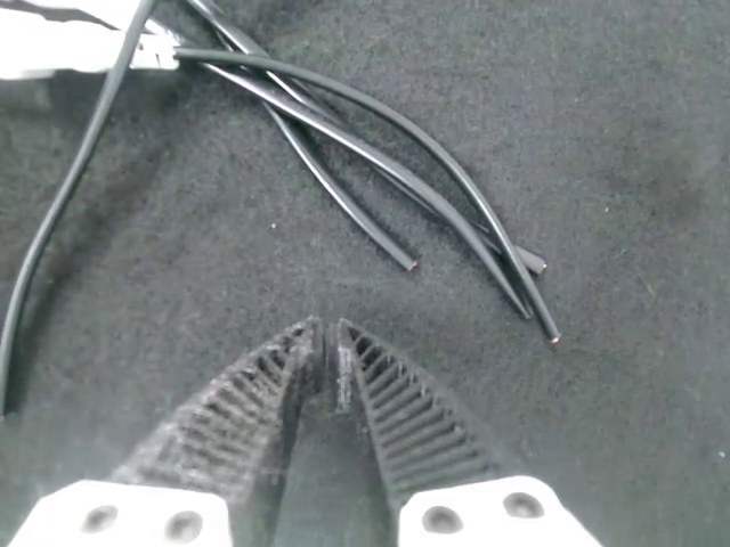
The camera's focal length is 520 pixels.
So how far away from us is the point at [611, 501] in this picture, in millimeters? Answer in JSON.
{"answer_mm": 137}

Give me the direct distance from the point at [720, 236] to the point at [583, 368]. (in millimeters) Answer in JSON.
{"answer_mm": 55}

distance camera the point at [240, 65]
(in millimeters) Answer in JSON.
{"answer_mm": 132}

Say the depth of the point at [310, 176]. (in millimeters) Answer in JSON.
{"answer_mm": 136}

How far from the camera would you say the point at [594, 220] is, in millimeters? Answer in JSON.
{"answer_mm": 143}

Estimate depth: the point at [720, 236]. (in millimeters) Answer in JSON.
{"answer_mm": 146}

